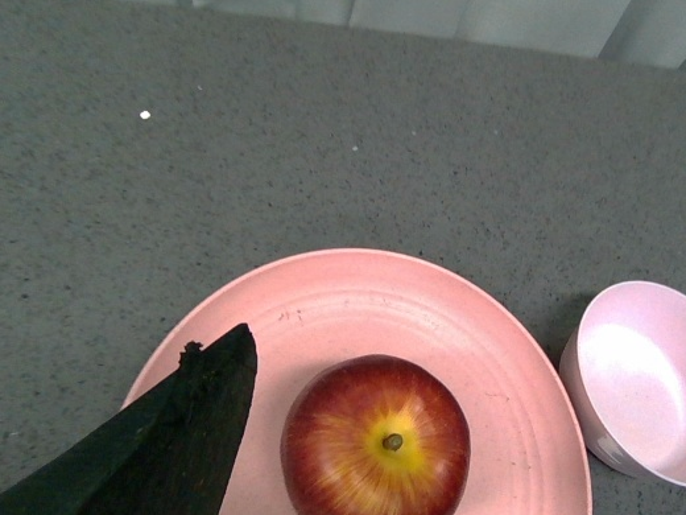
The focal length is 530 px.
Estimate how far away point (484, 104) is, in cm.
45.0
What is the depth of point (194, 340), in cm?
25.4
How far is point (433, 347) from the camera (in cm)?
30.6
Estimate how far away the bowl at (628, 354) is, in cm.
31.7
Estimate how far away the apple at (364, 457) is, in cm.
20.8
